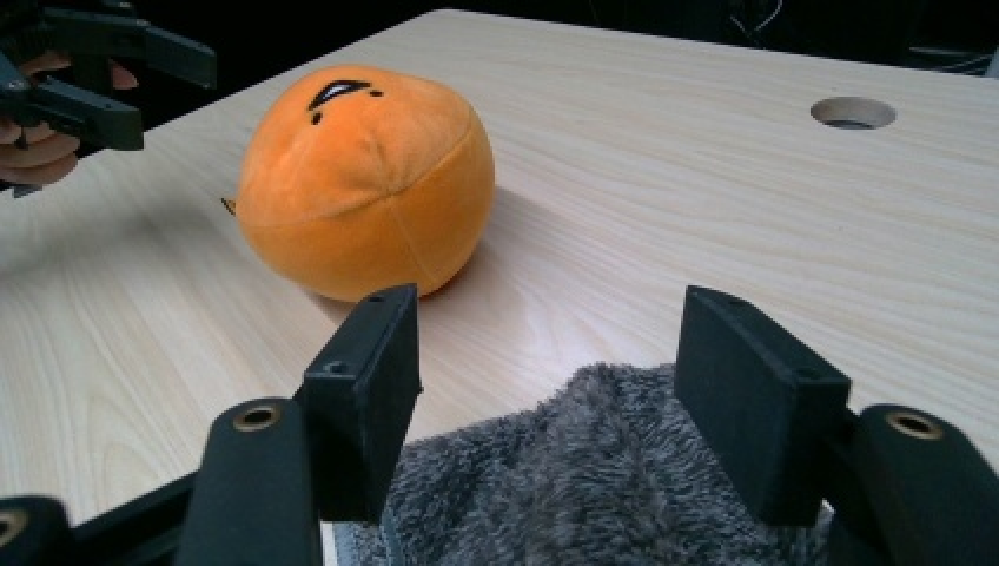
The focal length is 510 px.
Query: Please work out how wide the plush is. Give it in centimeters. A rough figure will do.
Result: roughly 11cm
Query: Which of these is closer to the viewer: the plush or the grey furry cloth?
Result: the grey furry cloth
